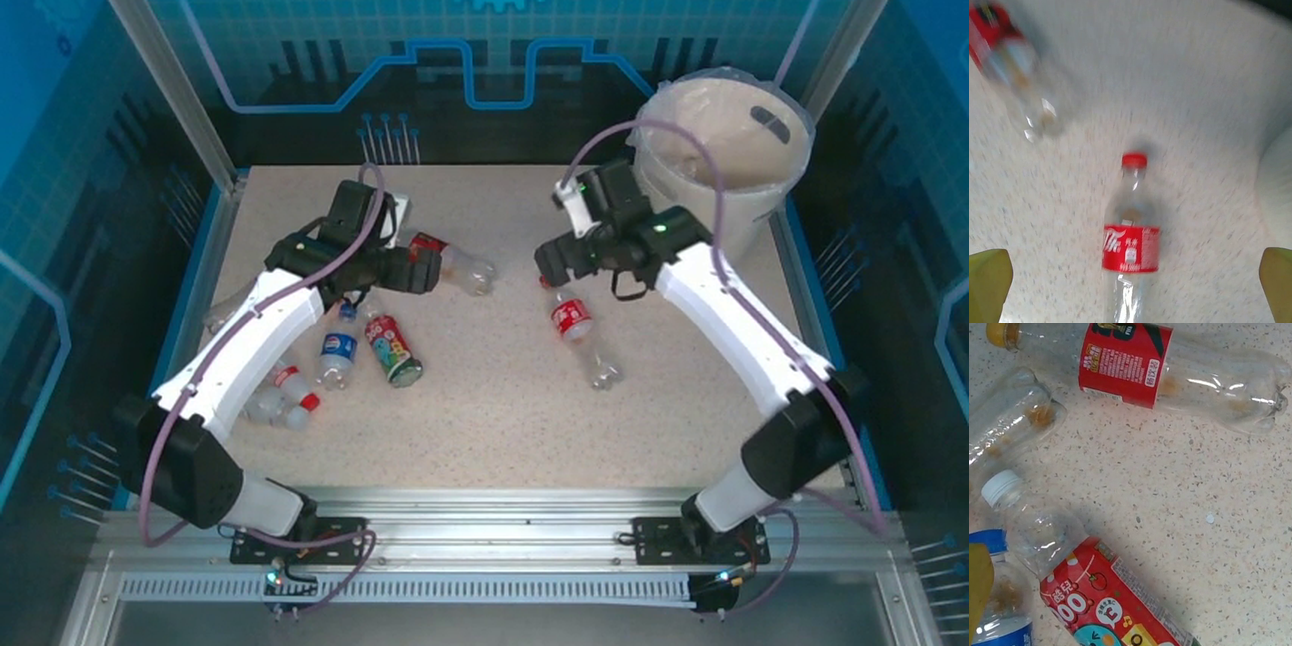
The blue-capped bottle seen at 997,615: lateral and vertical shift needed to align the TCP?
11.3 cm left and 14.5 cm down
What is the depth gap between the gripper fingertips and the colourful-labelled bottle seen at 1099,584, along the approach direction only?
approx. 9.5 cm
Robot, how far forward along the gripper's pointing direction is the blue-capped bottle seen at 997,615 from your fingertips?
approx. 8.5 cm
